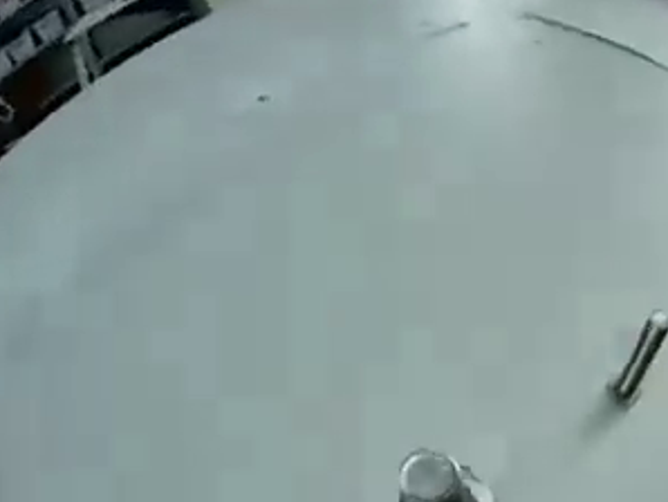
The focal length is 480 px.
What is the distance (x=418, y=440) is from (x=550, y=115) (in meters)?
0.281

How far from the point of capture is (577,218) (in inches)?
10.33

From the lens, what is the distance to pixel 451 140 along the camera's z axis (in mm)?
345

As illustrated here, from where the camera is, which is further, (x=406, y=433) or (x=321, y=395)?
(x=321, y=395)

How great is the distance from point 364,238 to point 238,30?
23.95 inches

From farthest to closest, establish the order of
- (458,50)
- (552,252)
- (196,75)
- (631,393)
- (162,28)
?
(162,28) > (196,75) > (458,50) > (552,252) > (631,393)

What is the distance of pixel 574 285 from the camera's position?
22.9 centimetres

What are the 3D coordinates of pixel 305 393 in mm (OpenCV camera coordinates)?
(-15, 70, 231)

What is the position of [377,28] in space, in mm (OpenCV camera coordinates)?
(37, -289, 565)

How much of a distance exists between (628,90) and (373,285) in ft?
1.006

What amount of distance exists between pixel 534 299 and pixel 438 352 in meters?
0.059

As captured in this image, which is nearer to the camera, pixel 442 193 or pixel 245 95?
pixel 442 193

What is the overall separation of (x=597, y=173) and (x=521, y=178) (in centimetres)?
5.4

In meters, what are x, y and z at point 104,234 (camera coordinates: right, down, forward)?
(-0.214, -0.027, 0.405)

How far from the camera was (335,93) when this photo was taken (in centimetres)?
44.8

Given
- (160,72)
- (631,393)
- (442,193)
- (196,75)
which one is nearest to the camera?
(631,393)

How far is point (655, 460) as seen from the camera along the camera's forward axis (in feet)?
0.509

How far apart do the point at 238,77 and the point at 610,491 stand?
56.7cm

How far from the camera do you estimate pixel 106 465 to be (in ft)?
0.788

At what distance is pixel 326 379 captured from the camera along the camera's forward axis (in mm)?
233

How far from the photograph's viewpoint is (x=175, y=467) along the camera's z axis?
0.225 m

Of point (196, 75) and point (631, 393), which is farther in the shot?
point (196, 75)

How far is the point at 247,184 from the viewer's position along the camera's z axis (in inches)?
14.74
